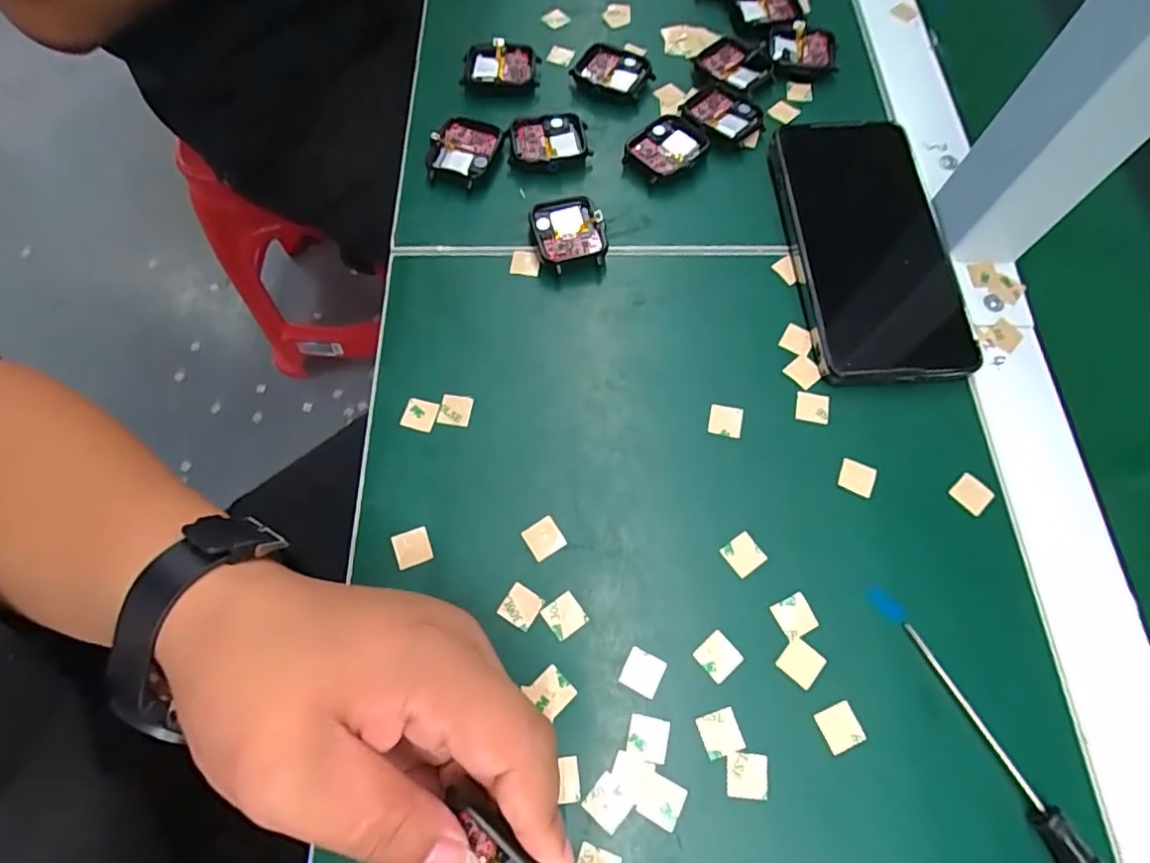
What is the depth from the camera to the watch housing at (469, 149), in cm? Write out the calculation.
Opposite edges: (429, 137), (497, 156)
Physical size across the line of sight ≈ 4.1 cm
Apparent size = √((497 − 429)² + (156 − 137)²) = 71 px
Focal length ≈ 590 px
Distance from the camera = focal length × physical size / apparent size = 590 × 4.1 / 71 = 34.1 cm
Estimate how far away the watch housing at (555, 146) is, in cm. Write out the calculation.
Opposite edges: (509, 153), (592, 153)
Physical size across the line of sight ≈ 4.9 cm
Apparent size = 592 − 509 = 83 px
Distance from the camera = focal length × physical size / apparent size = 590 × 4.9 / 83 = 34.8 cm
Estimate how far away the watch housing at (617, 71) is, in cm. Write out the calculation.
Opposite edges: (577, 61), (651, 81)
Physical size across the line of sight ≈ 4.8 cm
Apparent size = √((651 − 577)² + (81 − 61)²) = 77 px
Distance from the camera = focal length × physical size / apparent size = 590 × 4.8 / 77 = 36.8 cm
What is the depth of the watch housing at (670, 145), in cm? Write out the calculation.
Opposite edges: (641, 173), (700, 128)
Physical size across the line of sight ≈ 4.3 cm
Apparent size = √((700 − 641)² + (173 − 128)²) = 74 px
Distance from the camera = focal length × physical size / apparent size = 590 × 4.3 / 74 = 34.3 cm
